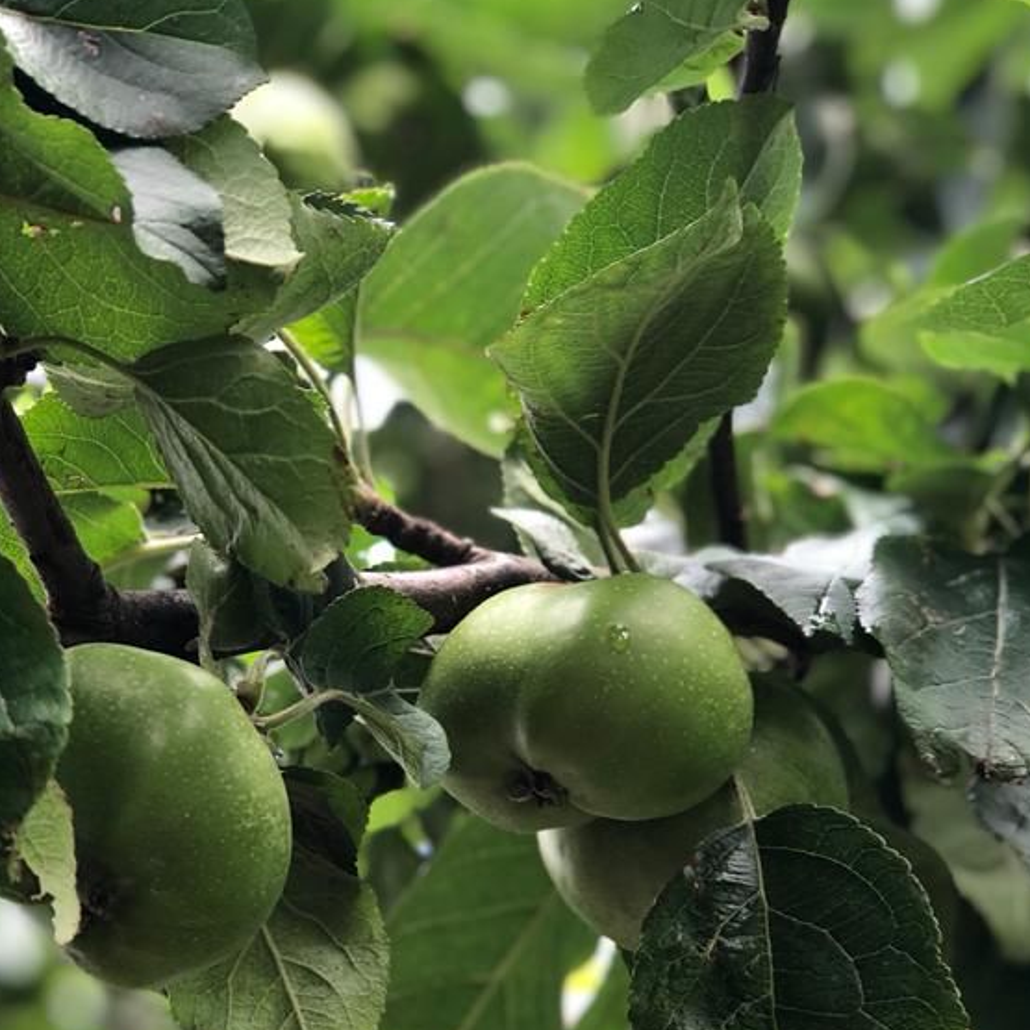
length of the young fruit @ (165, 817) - 51 millimetres
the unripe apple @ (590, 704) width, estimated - 55 millimetres
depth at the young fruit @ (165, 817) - 501 millimetres
